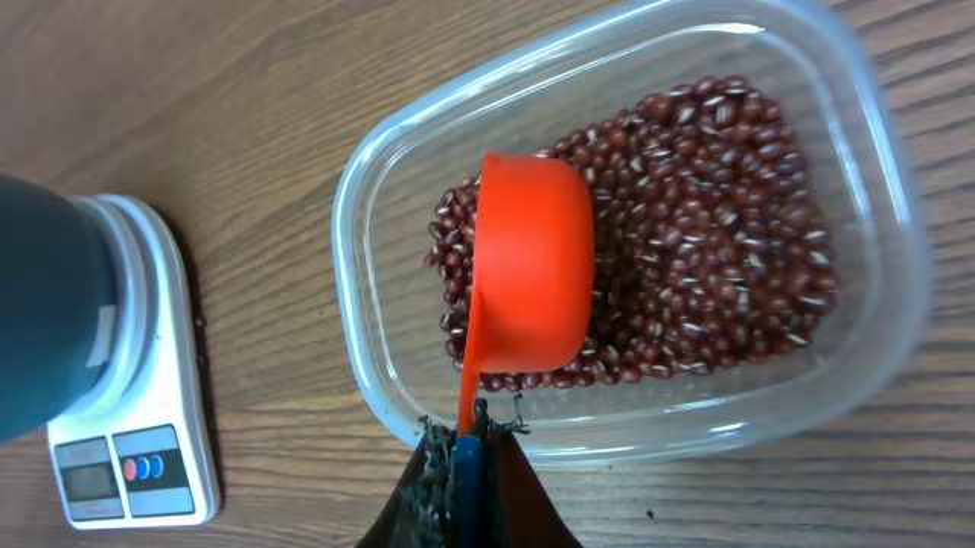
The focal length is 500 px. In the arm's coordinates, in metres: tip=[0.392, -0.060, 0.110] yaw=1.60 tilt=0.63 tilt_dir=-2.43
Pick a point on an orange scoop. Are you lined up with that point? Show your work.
Orange scoop: at (533, 236)
Going straight down, the gripper lands at: (587, 381)
Offset right in the picture ≈ 0.003 m
Offset up in the picture ≈ 0.043 m
Picture right, in the arm's axes = (cos(yaw), sin(yaw)) = (cos(1.60), sin(1.60)) = (-0.029, 1.000)
Picture up, in the arm's axes = (-sin(yaw), cos(yaw)) = (-1.000, -0.029)
Move = offset right × picture right + offset up × picture up = 0.003 × (-0.029, 1.000) + 0.043 × (-1.000, -0.029) = (-0.043, 0.002) m
Goal = tip + move = (0.392, -0.060) + (-0.043, 0.002) = (0.349, -0.058) m
Length of the move = √((-0.043)² + 0.002²) = 0.043 m
Lined up (within 0.02 m)? 0.043 ≥ 0.02, so no
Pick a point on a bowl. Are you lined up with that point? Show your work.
Bowl: at (648, 46)
Going straight down, the gripper lands at: (587, 381)
Offset right in the picture ≈ 0.024 m
Offset up in the picture ≈ 0.103 m
Picture right, in the arm's axes = (cos(yaw), sin(yaw)) = (cos(1.60), sin(1.60)) = (-0.029, 1.000)
Picture up, in the arm's axes = (-sin(yaw), cos(yaw)) = (-1.000, -0.029)
Move = offset right × picture right + offset up × picture up = 0.024 × (-0.029, 1.000) + 0.103 × (-1.000, -0.029) = (-0.104, 0.021) m
Goal = tip + move = (0.392, -0.060) + (-0.104, 0.021) = (0.288, -0.039) m
Length of the move = √((-0.104)² + 0.021²) = 0.106 m
Lined up (within 0.02 m)? 0.106 ≥ 0.02, so no
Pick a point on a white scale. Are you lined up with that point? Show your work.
White scale: at (127, 440)
Going straight down, the gripper lands at: (587, 381)
Offset right in the picture ≈ -0.298 m
Offset up in the picture ≈ -0.065 m
Picture right, in the arm's axes = (cos(yaw), sin(yaw)) = (cos(1.60), sin(1.60)) = (-0.029, 1.000)
Picture up, in the arm's axes = (-sin(yaw), cos(yaw)) = (-1.000, -0.029)
Move = offset right × picture right + offset up × picture up = -0.298 × (-0.029, 1.000) + (-0.065) × (-1.000, -0.029) = (0.074, -0.296) m
Goal = tip + move = (0.392, -0.060) + (0.074, -0.296) = (0.466, -0.356) m
Length of the move = √(0.074² + (-0.296)²) = 0.305 m
Lined up (within 0.02 m)? 0.305 ≥ 0.02, so no
